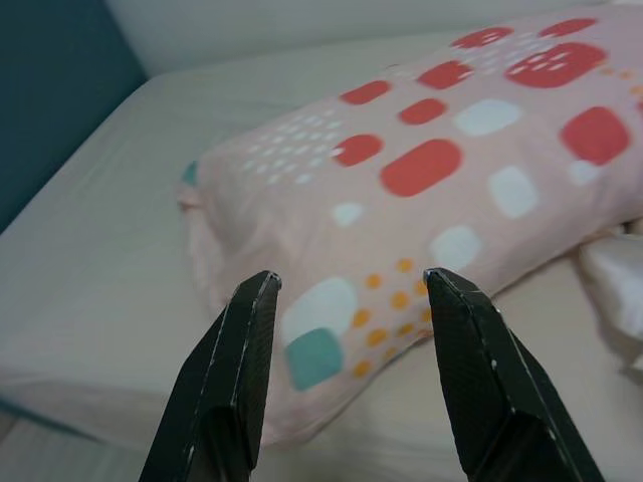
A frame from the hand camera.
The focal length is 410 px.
What is the distance between the camera and the spot at pixel (410, 213)?
[A] 14cm
[B] 22cm
[C] 53cm
[D] 34cm
D

What is the distance between the camera and the spot at pixel (339, 340)?
[A] 32cm
[B] 15cm
A

What is the distance between the camera and the spot at pixel (610, 60)?
[A] 22cm
[B] 39cm
B

What is the distance between the camera and the spot at pixel (189, 201)?
[A] 27cm
[B] 55cm
B

What is the distance between the camera and the spot at pixel (363, 255)?
[A] 33cm
[B] 16cm
[C] 70cm
[D] 7cm
A

What is the distance between the camera and the spot at pixel (230, 367)?
[A] 2cm
[B] 4cm
[C] 7cm
C

How far is the spot at pixel (363, 255) from the spot at pixel (410, 213)?
[A] 5cm
[B] 12cm
[C] 2cm
A

